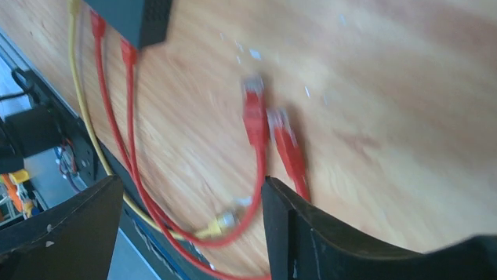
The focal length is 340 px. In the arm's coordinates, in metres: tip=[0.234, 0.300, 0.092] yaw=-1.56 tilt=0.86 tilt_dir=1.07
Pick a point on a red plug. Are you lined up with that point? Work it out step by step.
Red plug: at (254, 114)
Spot straight below the gripper: (276, 135)
Error right in the image ≈ -0.018 m
Error up in the image ≈ 0.006 m
Image right, in the arm's axes = (cos(yaw), sin(yaw)) = (cos(-1.56), sin(-1.56)) = (0.011, -1.000)
Image up, in the arm's axes = (-sin(yaw), cos(yaw)) = (1.000, 0.011)
Move = error right × image right + error up × image up = -0.018 × (0.011, -1.000) + 0.006 × (1.000, 0.011) = (0.006, 0.018) m
Target = tip + move = (0.234, 0.300) + (0.006, 0.018) = (0.240, 0.318) m
Distance to move = √(0.006² + 0.018²) = 0.019 m
Lined up (within 0.02 m)? 0.019 < 0.02, so yes
